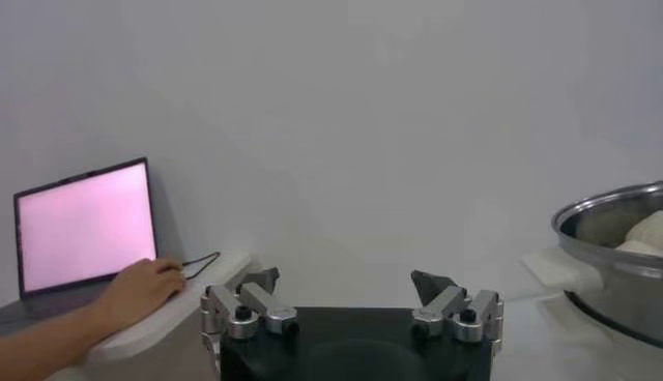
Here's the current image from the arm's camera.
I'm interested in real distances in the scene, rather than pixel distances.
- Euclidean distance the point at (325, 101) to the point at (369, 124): 9.6 cm
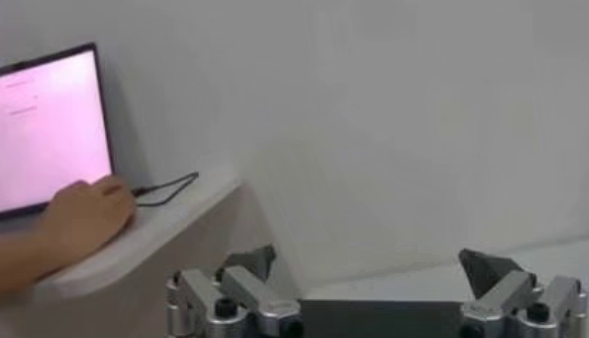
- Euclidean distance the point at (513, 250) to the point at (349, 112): 31.8 cm
